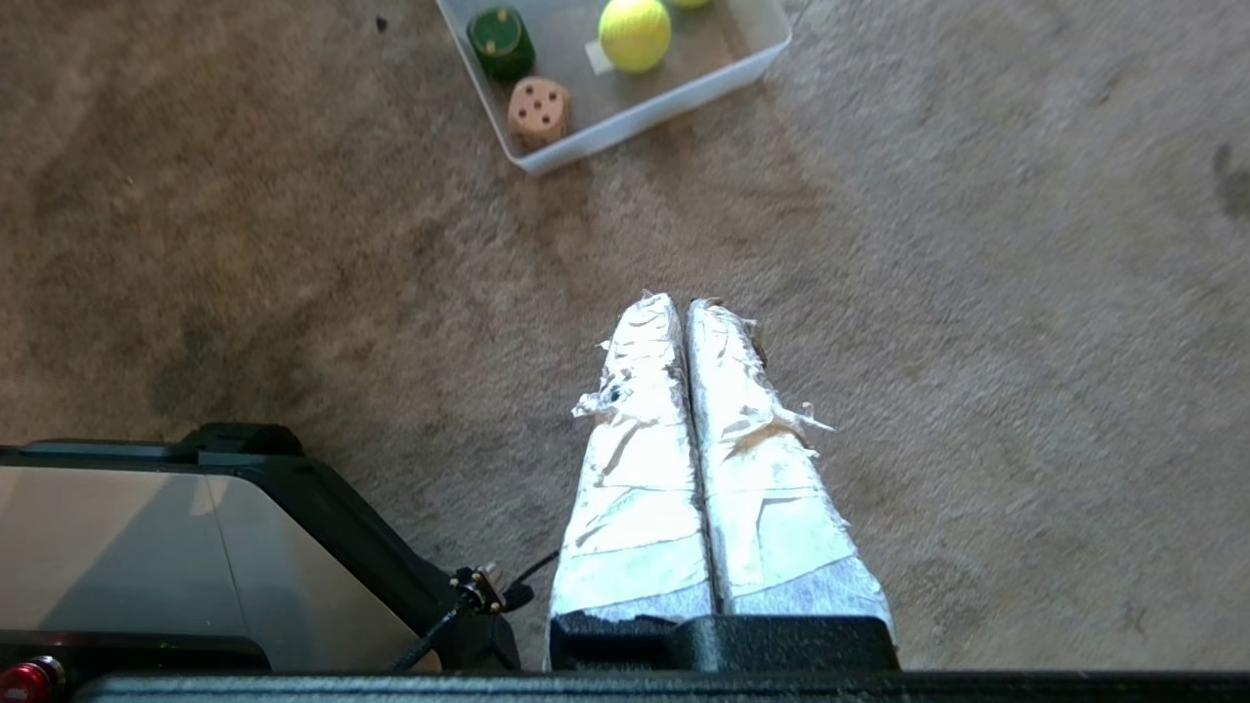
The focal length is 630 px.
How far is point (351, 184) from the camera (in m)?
0.606
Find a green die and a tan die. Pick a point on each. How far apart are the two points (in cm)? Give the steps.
Green die: at (500, 44), depth ≈ 55.3 cm
Tan die: at (538, 110), depth ≈ 55.4 cm
Gap across the image ≈ 6.8 cm
Depth gap = 55.4 - 55.3 = 0.1 cm
Total distance = √(gap across the image² + depth gap²) = √(6.8² + 0.1²) = 6.8 cm
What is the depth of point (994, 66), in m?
0.611
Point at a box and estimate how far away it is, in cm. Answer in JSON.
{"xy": [685, 92], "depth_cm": 54.7}
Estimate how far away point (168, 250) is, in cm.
60.5
